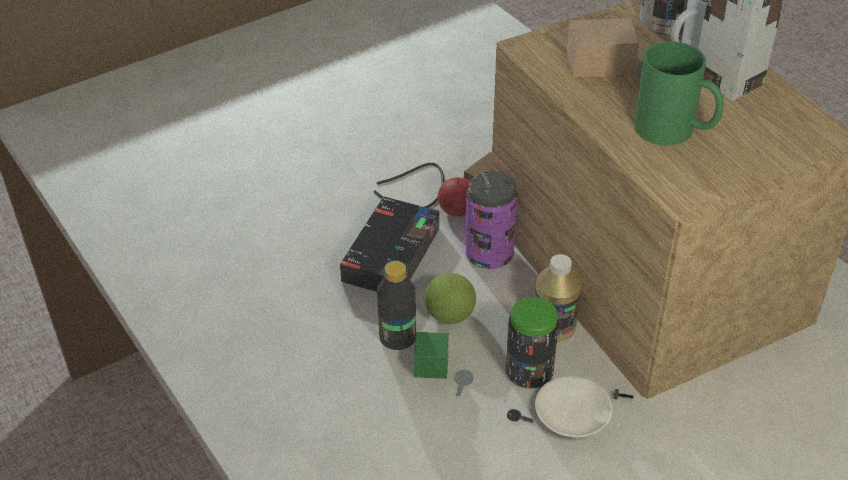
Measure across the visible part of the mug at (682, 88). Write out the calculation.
Actual size ≈ 12.9 cm
Edges: (674, 144), (689, 45)
Apparent size = √((689 − 674)² + (144 − 45)²) = 100 px
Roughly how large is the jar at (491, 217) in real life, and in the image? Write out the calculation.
Actual size ≈ 15.6 cm
Edges: (490, 268), (492, 171)
Apparent size = √((492 − 490)² + (268 − 171)²) = 97 px
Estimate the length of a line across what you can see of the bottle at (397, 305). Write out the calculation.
Actual size ≈ 5.3 cm
Edges: (378, 305), (415, 305)
Apparent size = 415 − 378 = 37 px
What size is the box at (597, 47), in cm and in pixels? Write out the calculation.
Actual size ≈ 9.8 cm
Edges: (567, 49), (638, 46)
Apparent size = √((638 − 567)² + (49 − 46)²) = 71 px
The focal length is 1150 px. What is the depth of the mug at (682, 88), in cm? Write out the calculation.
Distance = focal length × actual size ÷ apparent size = 1150 × 12.9 ÷ 100 = 148.3 cm
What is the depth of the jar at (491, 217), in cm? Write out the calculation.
Distance = focal length × actual size ÷ apparent size = 1150 × 15.6 ÷ 97 = 184.9 cm
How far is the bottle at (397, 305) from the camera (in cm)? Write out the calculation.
Distance = focal length × actual size ÷ apparent size = 1150 × 5.3 ÷ 37 = 164.7 cm
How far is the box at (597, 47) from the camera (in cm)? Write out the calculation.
Distance = focal length × actual size ÷ apparent size = 1150 × 9.8 ÷ 71 = 158.7 cm
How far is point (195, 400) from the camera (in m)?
1.63
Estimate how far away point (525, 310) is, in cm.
157.7
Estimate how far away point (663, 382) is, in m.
1.61
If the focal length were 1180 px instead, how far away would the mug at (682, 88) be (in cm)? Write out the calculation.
Distance = focal length × actual size ÷ apparent size = 1180 × 12.9 ÷ 100 = 152.2 cm
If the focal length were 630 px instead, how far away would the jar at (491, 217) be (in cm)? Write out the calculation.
Distance = focal length × actual size ÷ apparent size = 630 × 15.6 ÷ 97 = 101.3 cm
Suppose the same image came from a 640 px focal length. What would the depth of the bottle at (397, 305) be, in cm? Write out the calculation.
Distance = focal length × actual size ÷ apparent size = 640 × 5.3 ÷ 37 = 91.7 cm
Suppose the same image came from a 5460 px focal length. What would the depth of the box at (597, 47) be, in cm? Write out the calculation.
Distance = focal length × actual size ÷ apparent size = 5460 × 9.8 ÷ 71 = 753.6 cm
